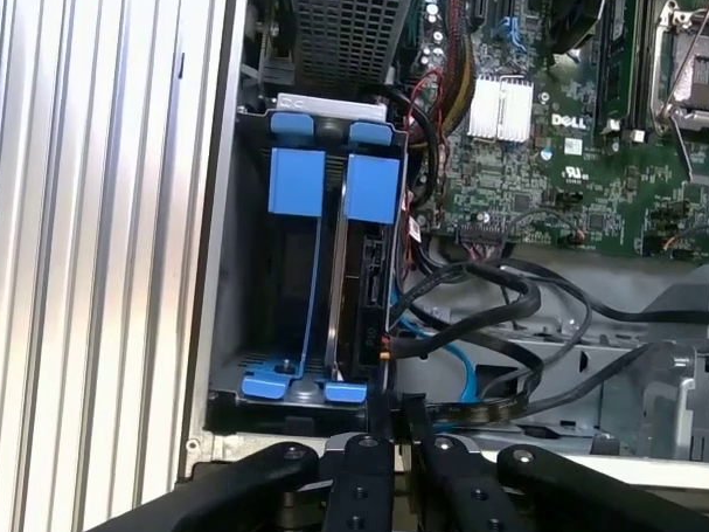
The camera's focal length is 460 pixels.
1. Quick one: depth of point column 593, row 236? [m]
0.34
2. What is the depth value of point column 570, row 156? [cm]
34
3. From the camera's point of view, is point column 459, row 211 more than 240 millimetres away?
Yes
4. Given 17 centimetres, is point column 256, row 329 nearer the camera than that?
No
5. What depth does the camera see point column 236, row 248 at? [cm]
20
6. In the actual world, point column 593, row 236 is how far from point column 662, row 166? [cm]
8
